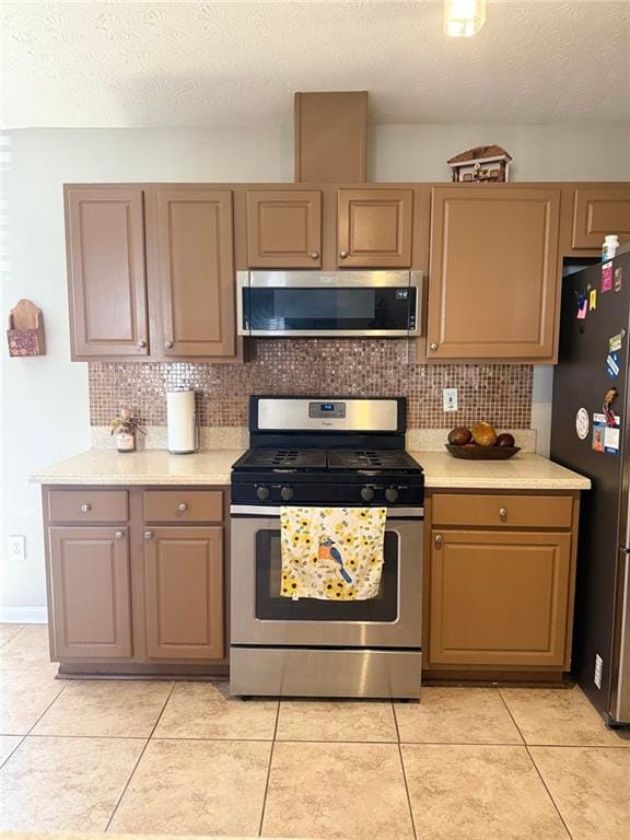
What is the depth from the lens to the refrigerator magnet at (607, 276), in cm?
199.5
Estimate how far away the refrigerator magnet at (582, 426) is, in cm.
222.7
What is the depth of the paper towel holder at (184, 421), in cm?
254.9
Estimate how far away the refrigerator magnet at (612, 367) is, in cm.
195.1
